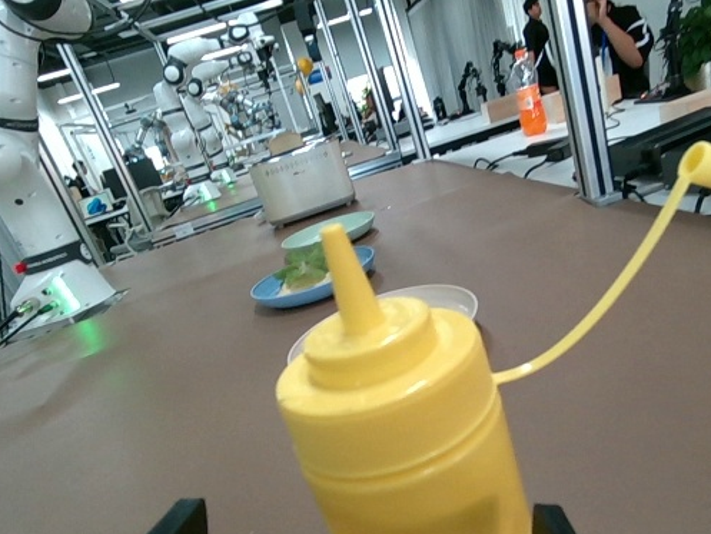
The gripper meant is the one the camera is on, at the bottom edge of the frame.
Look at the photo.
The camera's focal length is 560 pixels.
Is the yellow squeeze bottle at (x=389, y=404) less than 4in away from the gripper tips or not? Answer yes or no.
yes
